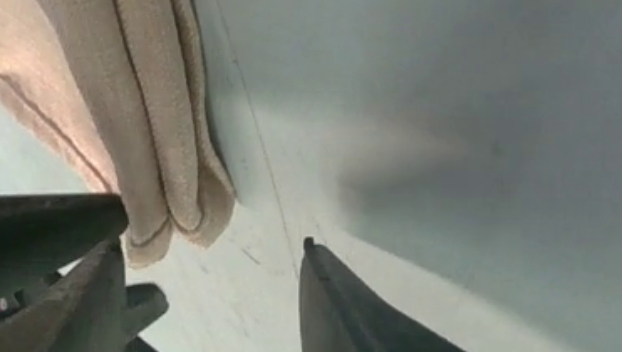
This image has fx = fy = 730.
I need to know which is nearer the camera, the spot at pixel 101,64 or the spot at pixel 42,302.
The spot at pixel 42,302.
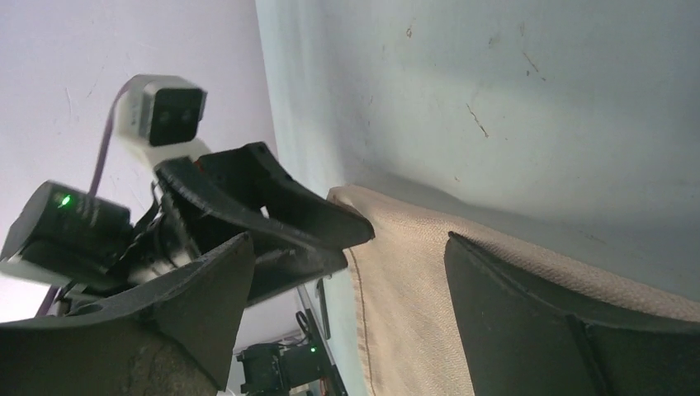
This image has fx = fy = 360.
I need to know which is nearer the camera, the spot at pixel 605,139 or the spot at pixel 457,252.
The spot at pixel 605,139.
